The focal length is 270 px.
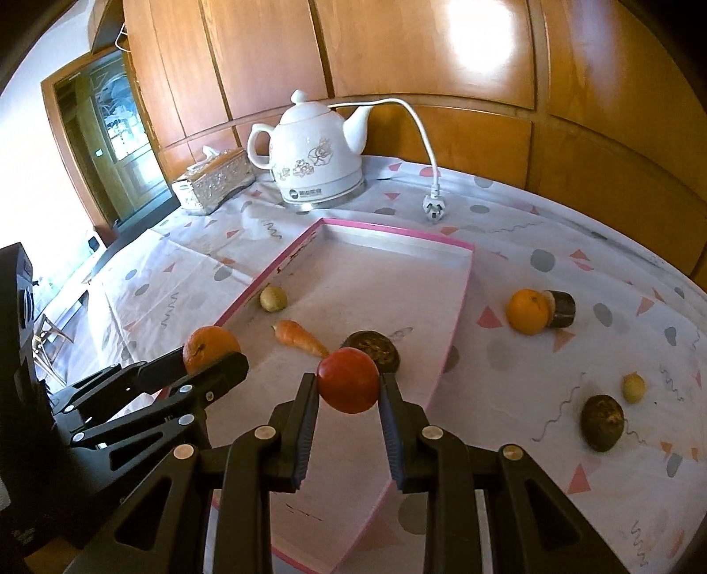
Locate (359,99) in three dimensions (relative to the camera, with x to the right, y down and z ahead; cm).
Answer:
(2.1, -39.0, 39.7)

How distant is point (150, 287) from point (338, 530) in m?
0.433

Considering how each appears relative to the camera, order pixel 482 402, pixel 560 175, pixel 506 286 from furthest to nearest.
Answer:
pixel 560 175 → pixel 506 286 → pixel 482 402

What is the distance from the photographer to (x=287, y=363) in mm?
222

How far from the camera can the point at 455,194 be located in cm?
38.7

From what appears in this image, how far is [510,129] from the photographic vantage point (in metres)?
0.291

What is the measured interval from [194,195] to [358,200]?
0.356m

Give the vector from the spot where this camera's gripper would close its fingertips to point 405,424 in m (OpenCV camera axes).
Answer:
(0.018, 0.002, -0.046)

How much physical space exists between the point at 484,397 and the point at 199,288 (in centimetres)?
34.8

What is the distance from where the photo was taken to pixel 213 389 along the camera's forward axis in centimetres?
12.3

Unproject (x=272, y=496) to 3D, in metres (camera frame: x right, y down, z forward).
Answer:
(-0.051, 0.128, 0.147)

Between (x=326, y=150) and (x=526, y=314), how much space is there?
1.096ft

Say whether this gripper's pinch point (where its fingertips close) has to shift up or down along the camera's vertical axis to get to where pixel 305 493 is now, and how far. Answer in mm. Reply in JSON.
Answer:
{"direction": "down", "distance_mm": 86}

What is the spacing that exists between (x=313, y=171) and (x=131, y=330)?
0.352 metres

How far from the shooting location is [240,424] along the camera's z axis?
0.617 feet

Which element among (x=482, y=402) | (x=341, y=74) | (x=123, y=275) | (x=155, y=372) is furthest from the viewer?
(x=123, y=275)

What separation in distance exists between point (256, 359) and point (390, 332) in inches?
4.70

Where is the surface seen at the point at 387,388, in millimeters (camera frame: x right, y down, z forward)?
(16, 32, 105)

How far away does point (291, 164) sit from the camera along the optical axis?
362 mm

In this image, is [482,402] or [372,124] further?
[372,124]

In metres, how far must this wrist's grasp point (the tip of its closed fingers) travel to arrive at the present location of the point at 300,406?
0.041

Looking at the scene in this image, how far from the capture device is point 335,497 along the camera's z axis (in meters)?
0.145

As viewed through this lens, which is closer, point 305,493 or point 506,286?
point 305,493

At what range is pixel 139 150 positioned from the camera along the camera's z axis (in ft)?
8.237

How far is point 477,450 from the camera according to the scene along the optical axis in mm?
71

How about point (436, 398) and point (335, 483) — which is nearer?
point (335, 483)

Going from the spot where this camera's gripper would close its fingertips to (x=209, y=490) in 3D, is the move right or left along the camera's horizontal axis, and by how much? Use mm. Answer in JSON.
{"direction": "left", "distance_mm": 44}
